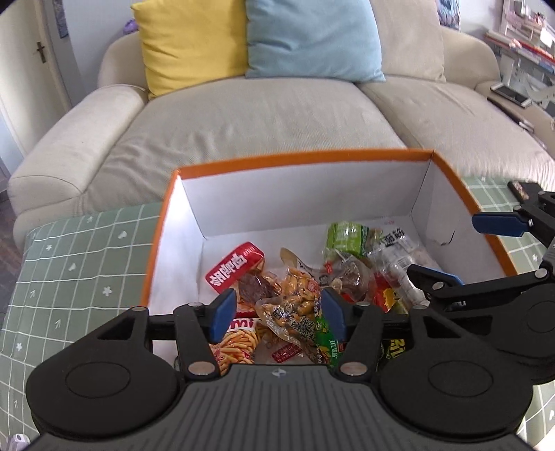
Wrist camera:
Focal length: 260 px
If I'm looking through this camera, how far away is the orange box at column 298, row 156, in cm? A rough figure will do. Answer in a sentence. I'd estimate 25 cm.
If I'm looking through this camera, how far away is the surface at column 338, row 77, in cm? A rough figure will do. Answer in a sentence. That's 68 cm.
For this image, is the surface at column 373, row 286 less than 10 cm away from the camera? No.
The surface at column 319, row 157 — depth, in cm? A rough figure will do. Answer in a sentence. Its depth is about 25 cm.
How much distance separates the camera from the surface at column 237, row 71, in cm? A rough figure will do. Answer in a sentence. That's 73 cm.
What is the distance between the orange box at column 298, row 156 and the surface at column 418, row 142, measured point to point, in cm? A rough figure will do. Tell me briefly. Best guess: 39 cm.
